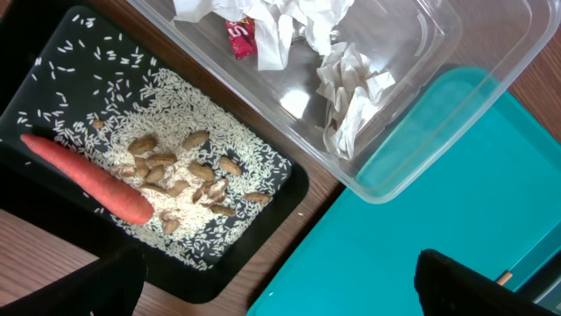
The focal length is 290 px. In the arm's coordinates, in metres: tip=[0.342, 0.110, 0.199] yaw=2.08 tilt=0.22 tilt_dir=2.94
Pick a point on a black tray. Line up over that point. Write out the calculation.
Black tray: at (41, 198)
Going straight down, the gripper lands at: (251, 135)
Error right in the image: about -0.202 m
Error up in the image: about -0.057 m
Image right, in the arm's axes = (cos(yaw), sin(yaw)) = (cos(2.08), sin(2.08)) = (-0.487, 0.873)
Image up, in the arm's axes = (-sin(yaw), cos(yaw)) = (-0.873, -0.487)
Move = error right * image right + error up * image up = -0.202 * (-0.487, 0.873) + (-0.057) * (-0.873, -0.487) = (0.148, -0.149) m
New position = tip + move = (0.342, 0.110) + (0.148, -0.149) = (0.490, -0.039) m
Distance to move = sqrt(0.148^2 + (-0.149)^2) = 0.210 m
Already lined up (within 0.02 m)? 0.210 >= 0.02, so no
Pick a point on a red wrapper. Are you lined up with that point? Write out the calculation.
Red wrapper: at (240, 29)
Going straight down, the gripper lands at: (251, 135)
Error right in the image: about -0.007 m
Error up in the image: about 0.093 m
Image right, in the arm's axes = (cos(yaw), sin(yaw)) = (cos(2.08), sin(2.08)) = (-0.487, 0.873)
Image up, in the arm's axes = (-sin(yaw), cos(yaw)) = (-0.873, -0.487)
Move = error right * image right + error up * image up = -0.007 * (-0.487, 0.873) + 0.093 * (-0.873, -0.487) = (-0.078, -0.051) m
New position = tip + move = (0.342, 0.110) + (-0.078, -0.051) = (0.264, 0.059) m
Distance to move = sqrt((-0.078)^2 + (-0.051)^2) = 0.093 m
Lined up (within 0.02 m)? 0.093 >= 0.02, so no
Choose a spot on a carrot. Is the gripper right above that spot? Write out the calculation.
Carrot: at (114, 193)
Going straight down, the gripper lands at: (251, 135)
Error right in the image: about -0.131 m
Error up in the image: about -0.050 m
Image right, in the arm's axes = (cos(yaw), sin(yaw)) = (cos(2.08), sin(2.08)) = (-0.487, 0.873)
Image up, in the arm's axes = (-sin(yaw), cos(yaw)) = (-0.873, -0.487)
Move = error right * image right + error up * image up = -0.131 * (-0.487, 0.873) + (-0.050) * (-0.873, -0.487) = (0.107, -0.090) m
New position = tip + move = (0.342, 0.110) + (0.107, -0.090) = (0.449, 0.020) m
Distance to move = sqrt(0.107^2 + (-0.090)^2) = 0.140 m
Lined up (within 0.02 m)? 0.140 >= 0.02, so no
